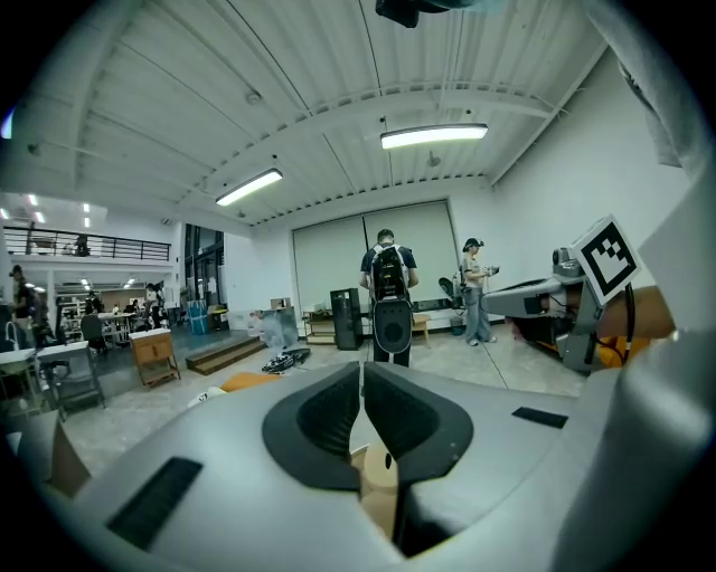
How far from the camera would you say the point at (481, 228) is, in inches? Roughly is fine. 113 in
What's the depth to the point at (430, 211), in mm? 3242 mm
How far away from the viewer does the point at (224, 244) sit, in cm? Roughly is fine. 428 cm
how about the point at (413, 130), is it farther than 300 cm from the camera no
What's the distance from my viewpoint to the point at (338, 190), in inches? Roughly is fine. 121 in
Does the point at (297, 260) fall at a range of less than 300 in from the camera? yes
